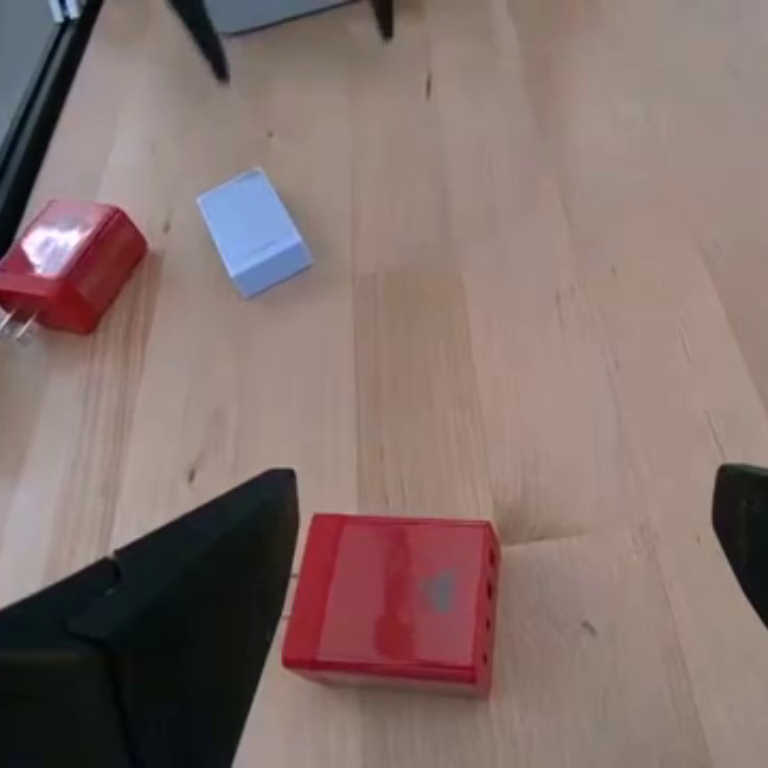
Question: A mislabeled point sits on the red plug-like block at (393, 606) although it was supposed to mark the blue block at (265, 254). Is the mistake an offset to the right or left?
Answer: right

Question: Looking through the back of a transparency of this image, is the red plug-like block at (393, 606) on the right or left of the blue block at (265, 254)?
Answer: left

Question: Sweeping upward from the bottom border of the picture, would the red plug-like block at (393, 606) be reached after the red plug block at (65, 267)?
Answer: no

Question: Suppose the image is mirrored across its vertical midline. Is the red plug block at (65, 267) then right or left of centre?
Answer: right

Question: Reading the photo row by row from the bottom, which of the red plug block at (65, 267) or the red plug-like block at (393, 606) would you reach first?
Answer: the red plug-like block

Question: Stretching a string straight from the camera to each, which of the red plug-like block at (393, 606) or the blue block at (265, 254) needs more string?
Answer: the blue block

